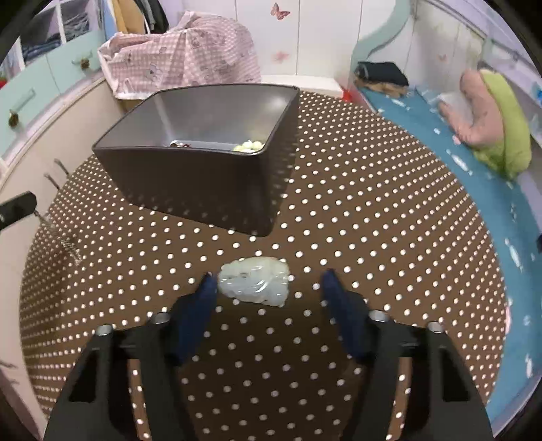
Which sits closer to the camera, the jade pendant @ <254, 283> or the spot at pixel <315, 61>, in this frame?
That would be the jade pendant @ <254, 283>.
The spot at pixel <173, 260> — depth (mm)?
137 millimetres, roughly.
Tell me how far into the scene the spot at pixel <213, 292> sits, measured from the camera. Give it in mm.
About 103 millimetres from the camera.
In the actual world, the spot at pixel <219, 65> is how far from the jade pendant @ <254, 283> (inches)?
About 39.5 inches.
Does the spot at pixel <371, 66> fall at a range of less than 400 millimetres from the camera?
no
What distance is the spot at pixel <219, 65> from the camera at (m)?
0.736 metres from the camera.
